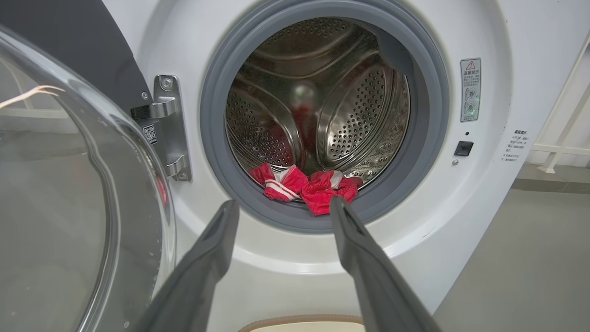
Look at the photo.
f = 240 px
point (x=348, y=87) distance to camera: 0.592m.
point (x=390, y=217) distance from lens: 0.383m.
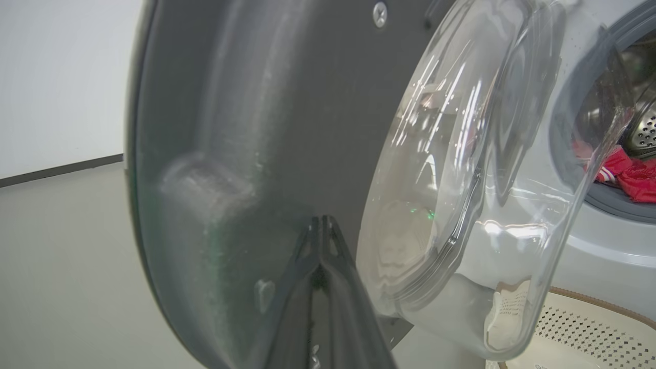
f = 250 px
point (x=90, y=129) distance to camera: 1.128m.
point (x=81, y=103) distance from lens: 1.065m.
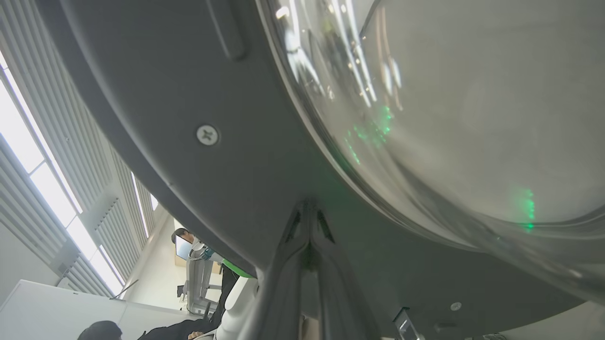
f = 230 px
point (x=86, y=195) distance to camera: 2.299m.
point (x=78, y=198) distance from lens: 2.224m.
